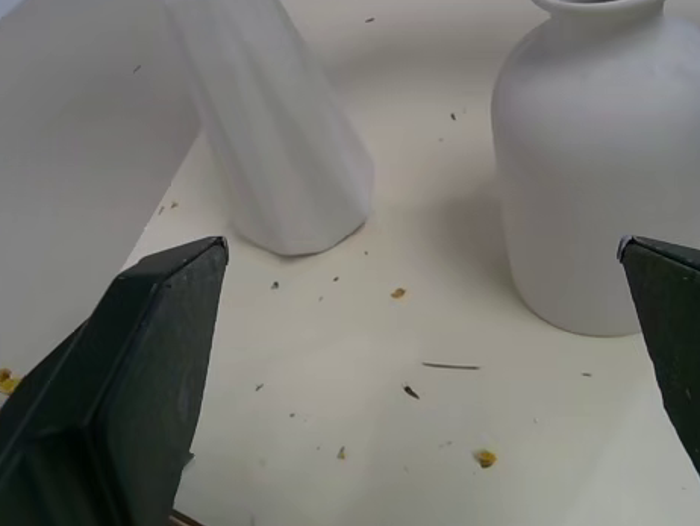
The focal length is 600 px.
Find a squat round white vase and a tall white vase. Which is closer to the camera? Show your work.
Squat round white vase: pixel (609, 97), depth ≈ 17.6 cm
Tall white vase: pixel (293, 158), depth ≈ 28.1 cm
Depths: 17.6 < 28.1
Closer to the camera: squat round white vase
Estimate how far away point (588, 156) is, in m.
0.18
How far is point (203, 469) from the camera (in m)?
0.24
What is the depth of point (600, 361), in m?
0.23
